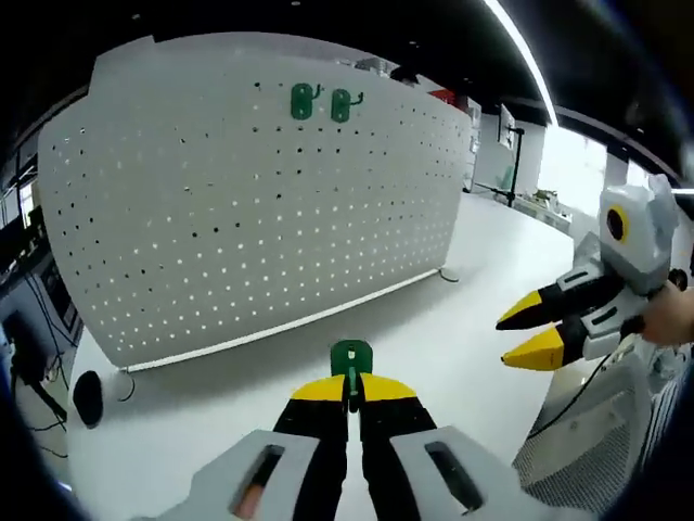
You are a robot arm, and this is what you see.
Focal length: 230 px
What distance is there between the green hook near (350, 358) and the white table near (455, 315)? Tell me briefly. The green hook near (350, 358) and the white table near (455, 315) are 33.9 cm apart.
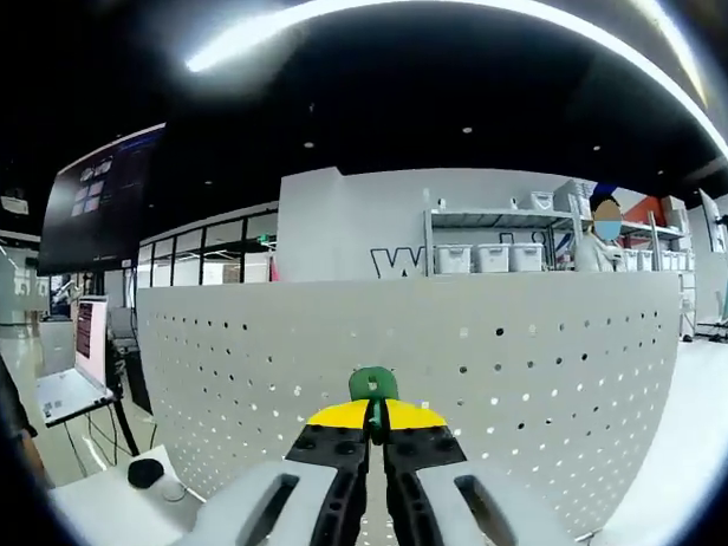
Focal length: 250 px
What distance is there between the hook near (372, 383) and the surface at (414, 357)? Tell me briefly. The hook near (372, 383) and the surface at (414, 357) are 5.3 cm apart.
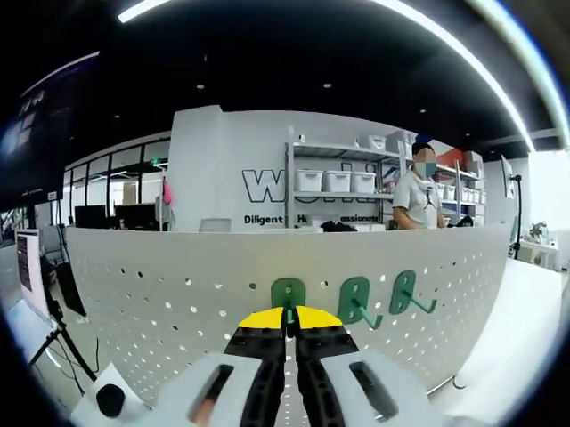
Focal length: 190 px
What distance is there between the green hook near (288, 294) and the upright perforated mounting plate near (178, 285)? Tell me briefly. The green hook near (288, 294) and the upright perforated mounting plate near (178, 285) are 8.6 cm apart.
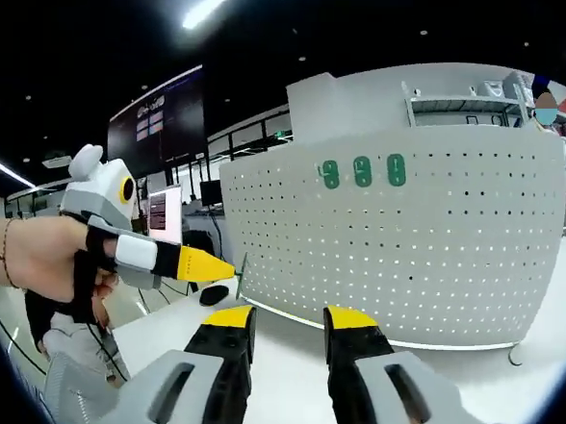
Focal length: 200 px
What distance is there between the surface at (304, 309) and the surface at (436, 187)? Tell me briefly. The surface at (304, 309) and the surface at (436, 187) are 34.4 cm apart.
